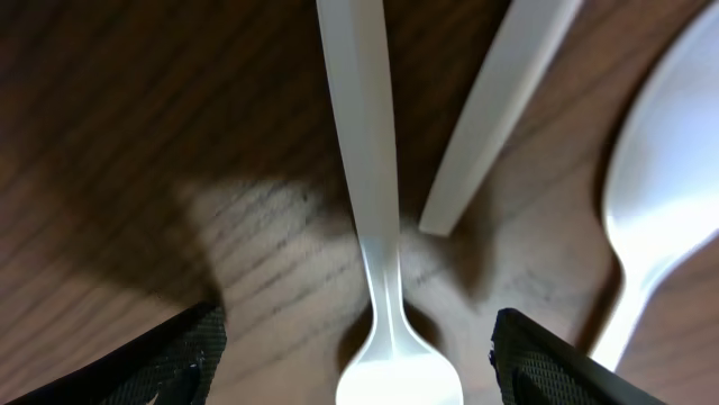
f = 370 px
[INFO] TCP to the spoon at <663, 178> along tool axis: 0.008m
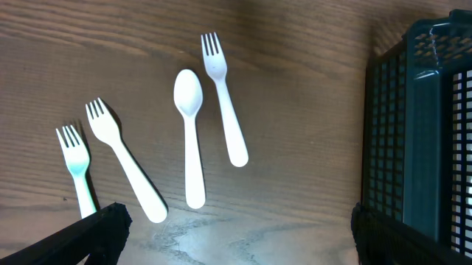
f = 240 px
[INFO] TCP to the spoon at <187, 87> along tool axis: 0.201m
